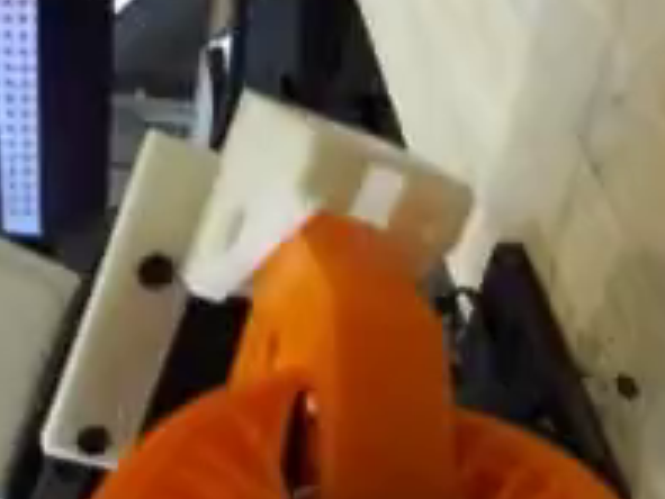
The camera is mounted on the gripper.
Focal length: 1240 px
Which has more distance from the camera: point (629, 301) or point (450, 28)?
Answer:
point (450, 28)
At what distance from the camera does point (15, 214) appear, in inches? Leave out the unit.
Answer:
72.1
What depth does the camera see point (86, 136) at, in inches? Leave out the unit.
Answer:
69.5
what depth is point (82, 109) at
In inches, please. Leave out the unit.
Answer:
68.7
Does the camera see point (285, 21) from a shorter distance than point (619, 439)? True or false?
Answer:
False
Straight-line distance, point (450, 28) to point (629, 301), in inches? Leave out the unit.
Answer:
8.7
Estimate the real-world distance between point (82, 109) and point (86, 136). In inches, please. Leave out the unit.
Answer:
1.6
